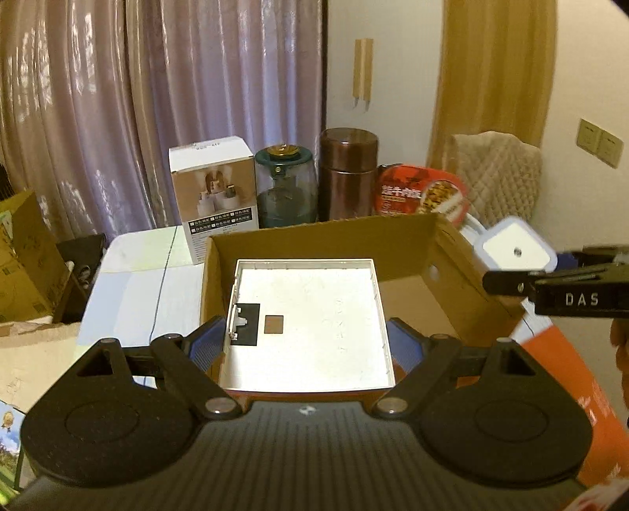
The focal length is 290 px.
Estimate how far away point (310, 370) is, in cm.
13.0
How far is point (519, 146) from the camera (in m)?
0.622
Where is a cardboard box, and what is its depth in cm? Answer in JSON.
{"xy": [212, 174], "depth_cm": 41.6}
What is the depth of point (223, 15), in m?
0.896
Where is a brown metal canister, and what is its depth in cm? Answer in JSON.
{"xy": [348, 151], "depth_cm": 47.6}
